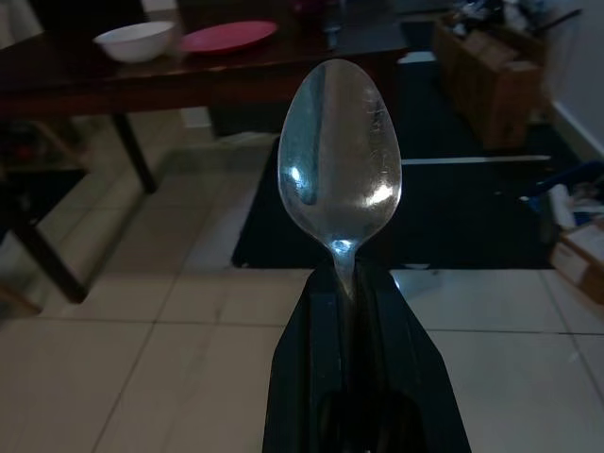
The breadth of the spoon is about 4cm.
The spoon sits 12cm from the camera.
